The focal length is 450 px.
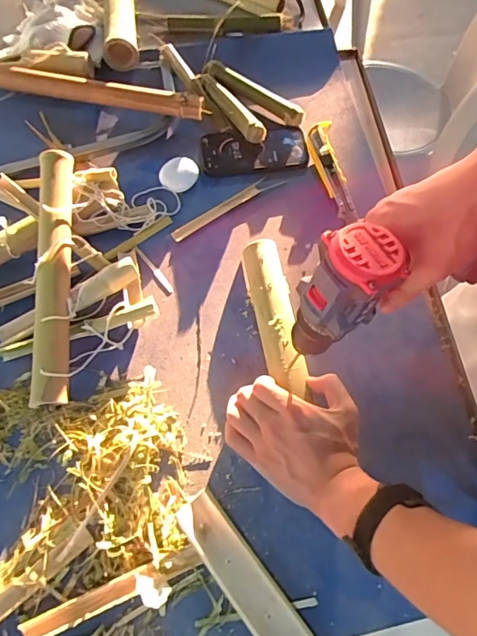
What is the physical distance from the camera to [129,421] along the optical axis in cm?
47.3

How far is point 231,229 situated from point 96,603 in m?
0.439

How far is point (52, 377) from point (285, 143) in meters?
0.454

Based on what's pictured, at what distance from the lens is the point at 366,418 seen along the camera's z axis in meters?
0.494

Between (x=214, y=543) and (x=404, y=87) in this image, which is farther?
(x=404, y=87)

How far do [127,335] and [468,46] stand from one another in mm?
1224

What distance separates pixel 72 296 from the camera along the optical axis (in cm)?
53.4

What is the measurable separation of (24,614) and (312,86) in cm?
79.0

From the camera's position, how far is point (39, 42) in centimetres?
70.7

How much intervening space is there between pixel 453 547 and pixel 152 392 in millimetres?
320

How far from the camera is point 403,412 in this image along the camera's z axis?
49.5 centimetres

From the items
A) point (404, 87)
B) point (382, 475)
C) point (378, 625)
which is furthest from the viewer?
point (404, 87)

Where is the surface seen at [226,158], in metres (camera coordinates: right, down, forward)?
(-0.017, -0.227, 0.644)

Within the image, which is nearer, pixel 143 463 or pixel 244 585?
pixel 244 585

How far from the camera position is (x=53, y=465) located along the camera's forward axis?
1.543ft

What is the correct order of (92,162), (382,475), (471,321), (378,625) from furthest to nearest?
(92,162), (471,321), (382,475), (378,625)

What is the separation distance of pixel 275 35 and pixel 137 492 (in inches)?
29.03

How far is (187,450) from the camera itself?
1.551 ft

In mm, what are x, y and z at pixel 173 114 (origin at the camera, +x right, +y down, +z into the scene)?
(-94, -294, 654)

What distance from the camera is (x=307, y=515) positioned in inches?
17.54

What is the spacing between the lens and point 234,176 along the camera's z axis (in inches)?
25.07

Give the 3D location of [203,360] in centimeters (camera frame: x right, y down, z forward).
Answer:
(-4.0, 4.9, 51.9)

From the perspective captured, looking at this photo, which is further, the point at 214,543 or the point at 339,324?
the point at 214,543
